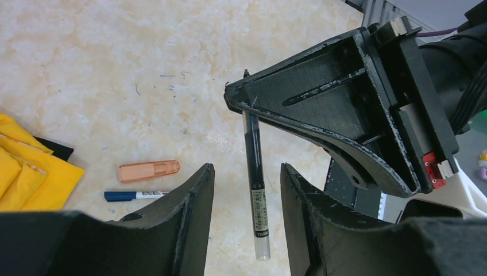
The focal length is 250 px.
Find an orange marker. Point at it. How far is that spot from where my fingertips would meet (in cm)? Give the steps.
Where the fingertips would meet: at (247, 170), depth ≈ 14.9 cm
Orange marker: at (137, 172), depth ≈ 35.7 cm
Forward = object depth - fingertip depth = 35.7 - 14.9 = 20.8 cm
Right of the fingertips ≈ -15.9 cm
Down from the fingertips ≈ 3.0 cm
Total distance = √(forward² + right² + down²) = √(20.8² + (-15.9)² + 3.0²) = 26.4 cm
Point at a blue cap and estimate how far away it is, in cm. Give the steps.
Location: (113, 196)
Opposite edges: (104, 196), (135, 196)
Apparent size = 135 - 104 = 31 px
Actual size ≈ 4.1 cm
Depth = focal length × actual size / apparent size = 250 × 4.1 / 31 = 33.1 cm
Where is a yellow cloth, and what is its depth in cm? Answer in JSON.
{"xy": [38, 184], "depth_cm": 30.3}
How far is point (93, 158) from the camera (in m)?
0.358
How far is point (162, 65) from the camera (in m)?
0.424
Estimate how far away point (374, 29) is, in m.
0.140
